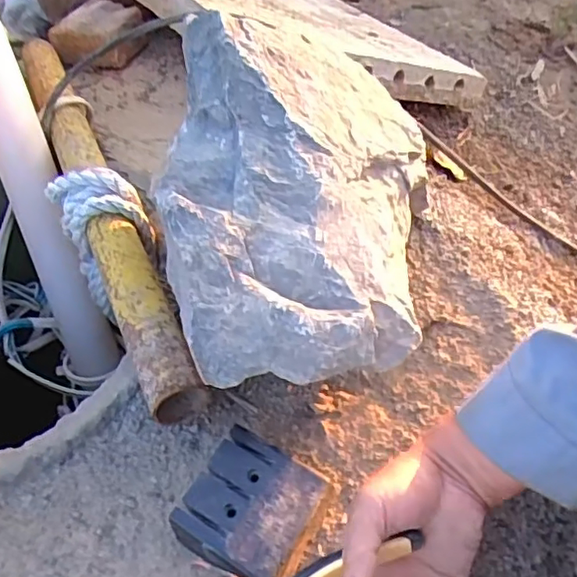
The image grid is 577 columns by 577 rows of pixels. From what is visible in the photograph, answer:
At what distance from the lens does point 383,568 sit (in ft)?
1.318

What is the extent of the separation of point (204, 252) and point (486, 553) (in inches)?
12.05

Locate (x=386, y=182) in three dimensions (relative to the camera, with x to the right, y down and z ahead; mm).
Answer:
(88, -95, 539)

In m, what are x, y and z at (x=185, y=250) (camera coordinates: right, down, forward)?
(-0.071, -0.027, 0.420)

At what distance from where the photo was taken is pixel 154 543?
1.533 feet

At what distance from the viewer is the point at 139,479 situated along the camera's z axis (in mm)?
500

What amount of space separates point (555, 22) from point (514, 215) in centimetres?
96.2

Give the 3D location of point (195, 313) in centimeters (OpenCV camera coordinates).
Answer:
(-6.4, 1.7, 41.5)

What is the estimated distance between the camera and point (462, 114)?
1.111 metres

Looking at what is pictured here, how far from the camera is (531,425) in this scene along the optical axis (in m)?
0.376

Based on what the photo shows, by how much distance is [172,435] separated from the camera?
52.2 centimetres

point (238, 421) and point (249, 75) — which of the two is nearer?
point (249, 75)

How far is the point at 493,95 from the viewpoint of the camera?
124.0 cm

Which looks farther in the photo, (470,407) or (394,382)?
(394,382)

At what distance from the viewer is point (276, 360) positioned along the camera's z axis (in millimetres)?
420

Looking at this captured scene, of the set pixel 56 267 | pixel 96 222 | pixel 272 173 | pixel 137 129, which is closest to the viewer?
pixel 272 173

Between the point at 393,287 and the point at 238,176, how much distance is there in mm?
147

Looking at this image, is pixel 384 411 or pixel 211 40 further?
pixel 384 411

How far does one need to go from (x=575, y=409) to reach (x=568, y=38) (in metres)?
1.339

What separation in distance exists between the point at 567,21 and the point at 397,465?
147.9 centimetres

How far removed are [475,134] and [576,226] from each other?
26.8 centimetres

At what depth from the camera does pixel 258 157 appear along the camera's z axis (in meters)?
0.456

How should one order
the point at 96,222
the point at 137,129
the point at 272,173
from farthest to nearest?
the point at 137,129 > the point at 96,222 > the point at 272,173
